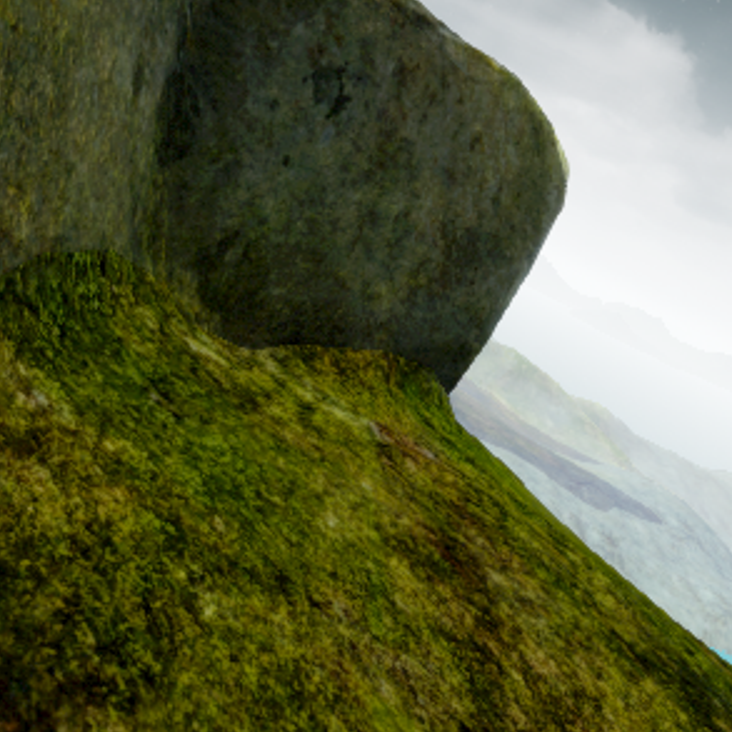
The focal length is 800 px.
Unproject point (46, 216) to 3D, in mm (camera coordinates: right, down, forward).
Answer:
(-544, -253, 1270)

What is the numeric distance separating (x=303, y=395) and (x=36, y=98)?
3.73 feet

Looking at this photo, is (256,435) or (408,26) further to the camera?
(408,26)

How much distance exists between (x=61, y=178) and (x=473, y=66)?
1.71m

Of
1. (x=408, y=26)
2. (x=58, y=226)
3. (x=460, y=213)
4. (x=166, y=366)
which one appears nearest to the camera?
(x=58, y=226)

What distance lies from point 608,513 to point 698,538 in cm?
905

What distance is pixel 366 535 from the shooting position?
1.56m

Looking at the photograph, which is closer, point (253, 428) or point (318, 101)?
point (253, 428)

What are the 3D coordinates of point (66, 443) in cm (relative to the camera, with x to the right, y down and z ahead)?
(-43, 11, 110)

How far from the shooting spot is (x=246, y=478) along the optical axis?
140cm

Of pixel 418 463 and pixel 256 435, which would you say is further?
pixel 418 463

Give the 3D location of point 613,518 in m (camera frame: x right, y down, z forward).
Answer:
(16.08, 9.73, 61.74)

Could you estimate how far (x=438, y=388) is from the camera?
9.23 ft

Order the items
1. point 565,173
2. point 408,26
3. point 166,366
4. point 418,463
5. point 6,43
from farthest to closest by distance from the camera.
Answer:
point 565,173 → point 408,26 → point 418,463 → point 166,366 → point 6,43

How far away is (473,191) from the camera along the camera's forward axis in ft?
8.94

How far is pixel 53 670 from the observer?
81 centimetres

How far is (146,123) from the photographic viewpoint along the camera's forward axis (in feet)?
5.50

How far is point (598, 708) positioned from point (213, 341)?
1.08m

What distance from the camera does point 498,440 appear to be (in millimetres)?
61852

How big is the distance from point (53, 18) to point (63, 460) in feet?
2.23

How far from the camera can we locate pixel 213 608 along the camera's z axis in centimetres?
105

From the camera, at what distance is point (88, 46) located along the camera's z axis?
1279mm

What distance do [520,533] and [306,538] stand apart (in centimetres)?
97
